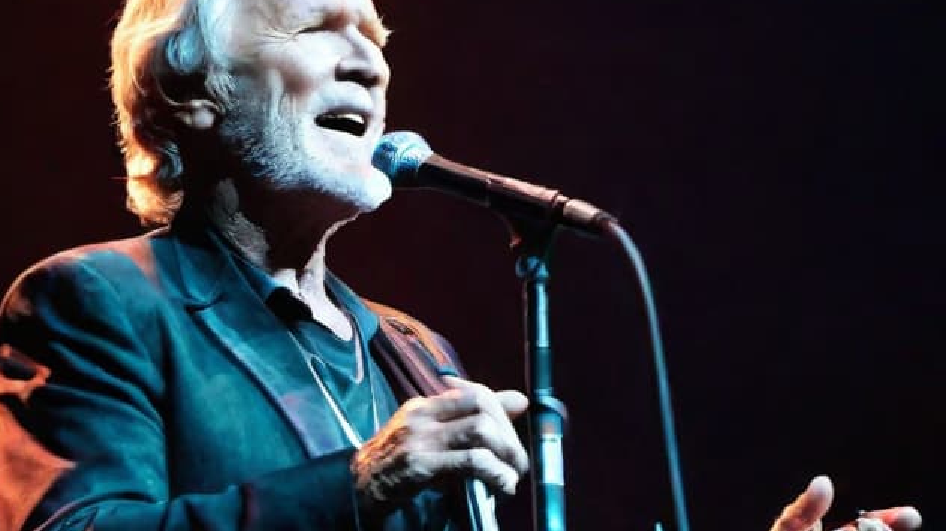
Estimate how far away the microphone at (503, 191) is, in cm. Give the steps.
Opposite edges: (380, 139), (610, 231)
True size parallel to the image plane ≈ 31.3 cm
Size in the image = √((610 − 380)² + (231 − 139)²) = 248 px
Focal length ≈ 1620 px
Distance from the camera = focal length × true size ÷ size in the image = 1620 × 31.3 ÷ 248 = 204.5 cm
